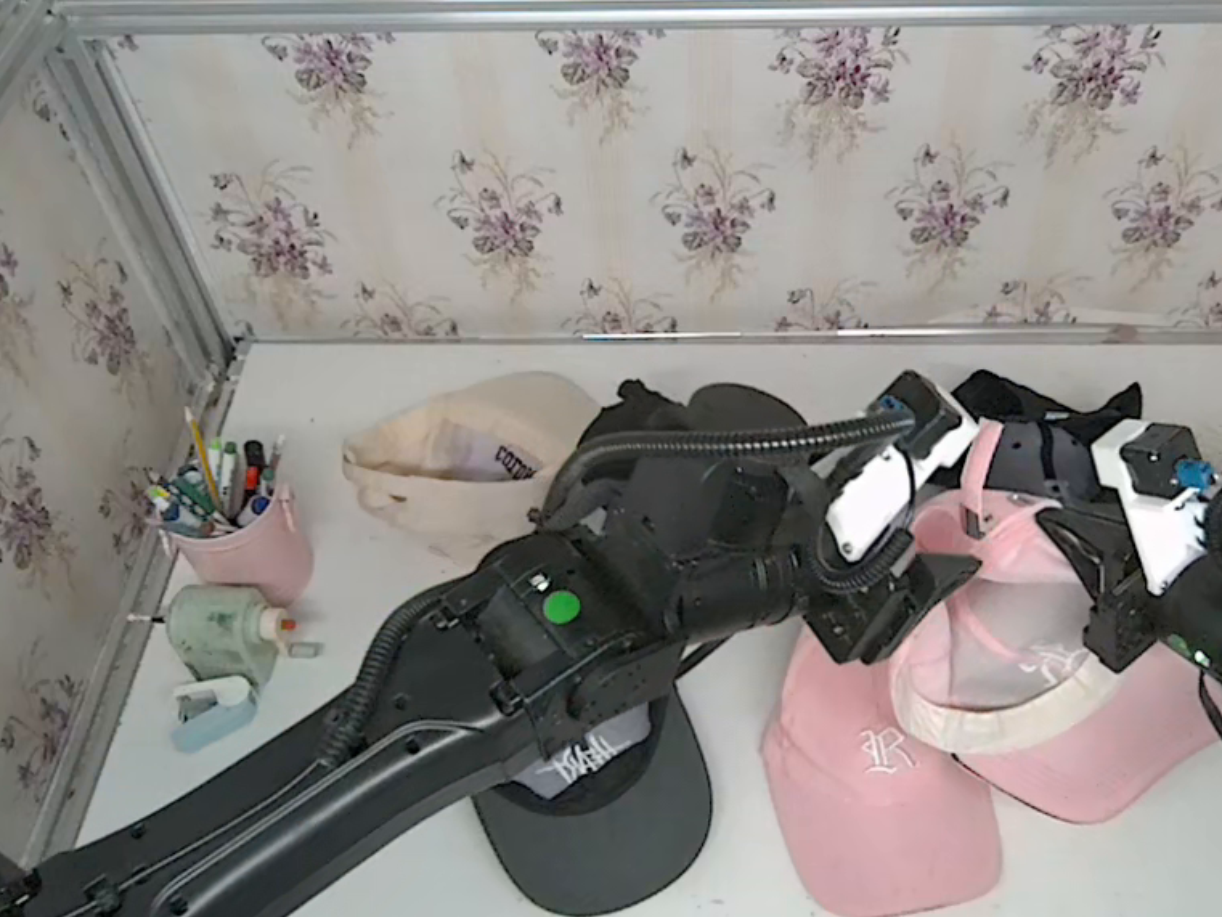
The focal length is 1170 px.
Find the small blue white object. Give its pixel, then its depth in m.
(203, 712), 0.945 m
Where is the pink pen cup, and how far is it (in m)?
(224, 509), 0.990 m
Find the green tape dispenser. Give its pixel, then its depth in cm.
(224, 633), 92.5 cm
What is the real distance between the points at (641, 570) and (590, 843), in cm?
45.0
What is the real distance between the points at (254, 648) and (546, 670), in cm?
57.8
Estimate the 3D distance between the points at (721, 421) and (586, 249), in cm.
74.2
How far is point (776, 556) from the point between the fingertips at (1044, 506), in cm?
25.4
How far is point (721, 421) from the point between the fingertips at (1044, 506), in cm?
32.0
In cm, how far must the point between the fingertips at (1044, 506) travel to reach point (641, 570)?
33.0
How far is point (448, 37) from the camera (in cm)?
103.5
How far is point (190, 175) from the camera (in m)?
1.121
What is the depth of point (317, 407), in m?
1.192
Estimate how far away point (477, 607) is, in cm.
48.6
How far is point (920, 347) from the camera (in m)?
1.277
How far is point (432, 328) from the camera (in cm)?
126.9
